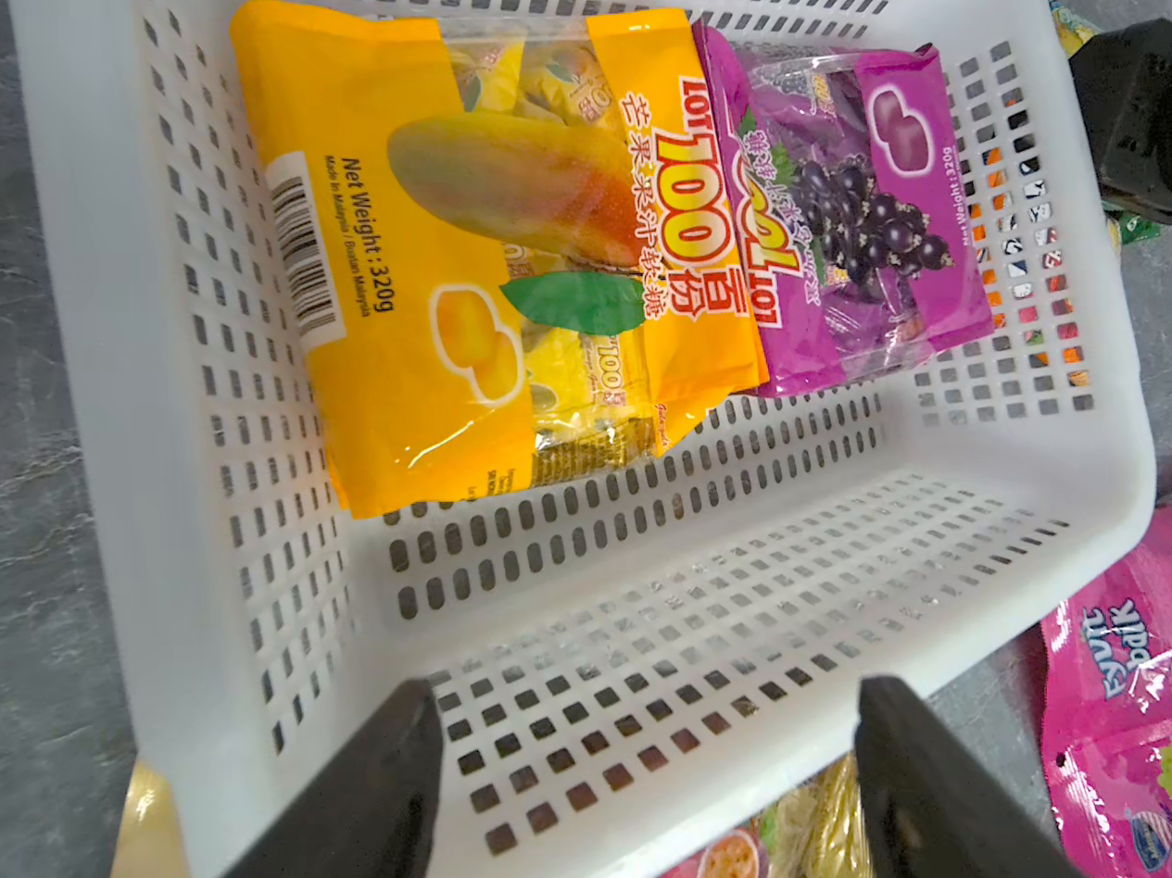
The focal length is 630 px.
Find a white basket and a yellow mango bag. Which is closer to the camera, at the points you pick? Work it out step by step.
White basket: at (649, 621), depth ≈ 22.8 cm
Yellow mango bag: at (513, 269), depth ≈ 18.6 cm
Depths: 18.6 < 22.8
Answer: yellow mango bag
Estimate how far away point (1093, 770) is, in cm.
37.6
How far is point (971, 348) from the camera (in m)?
0.317
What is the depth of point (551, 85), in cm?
20.4
